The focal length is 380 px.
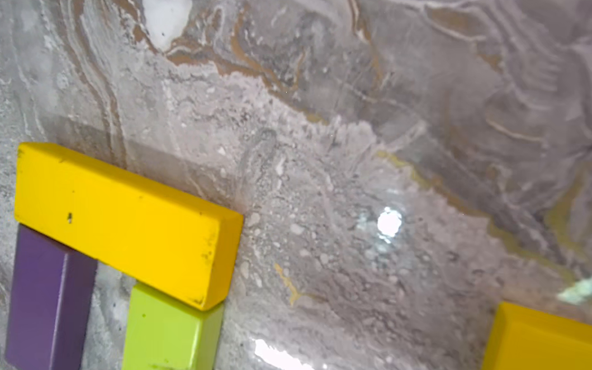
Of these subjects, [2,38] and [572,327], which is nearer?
[572,327]

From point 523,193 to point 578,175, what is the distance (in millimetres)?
12

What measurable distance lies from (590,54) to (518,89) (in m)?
0.016

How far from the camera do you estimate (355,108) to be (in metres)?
0.112

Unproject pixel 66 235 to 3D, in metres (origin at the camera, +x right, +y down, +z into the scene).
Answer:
(-0.085, 0.018, 0.136)

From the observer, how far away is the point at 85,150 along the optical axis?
0.492 ft

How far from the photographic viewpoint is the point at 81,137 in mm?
150

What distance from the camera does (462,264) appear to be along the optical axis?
0.341ft

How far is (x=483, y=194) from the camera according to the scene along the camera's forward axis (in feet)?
0.333

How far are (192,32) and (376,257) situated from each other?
0.298 ft

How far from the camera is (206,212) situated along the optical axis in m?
0.116

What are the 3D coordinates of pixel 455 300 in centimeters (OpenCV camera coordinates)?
(4.5, 3.1, 10.5)

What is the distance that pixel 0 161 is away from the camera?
16.8cm

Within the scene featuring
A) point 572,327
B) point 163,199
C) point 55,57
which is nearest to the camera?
point 572,327

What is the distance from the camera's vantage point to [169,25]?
0.132m

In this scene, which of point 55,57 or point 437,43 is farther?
point 55,57

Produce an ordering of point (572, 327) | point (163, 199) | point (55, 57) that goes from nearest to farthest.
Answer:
point (572, 327) → point (163, 199) → point (55, 57)

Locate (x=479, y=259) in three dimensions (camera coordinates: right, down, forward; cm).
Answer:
(5.0, 1.9, 10.3)

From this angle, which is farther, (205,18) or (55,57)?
(55,57)

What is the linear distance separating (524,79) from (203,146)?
0.313ft

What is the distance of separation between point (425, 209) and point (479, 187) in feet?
0.048

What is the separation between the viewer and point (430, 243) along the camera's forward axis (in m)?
0.107

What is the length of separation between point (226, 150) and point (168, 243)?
0.113 ft
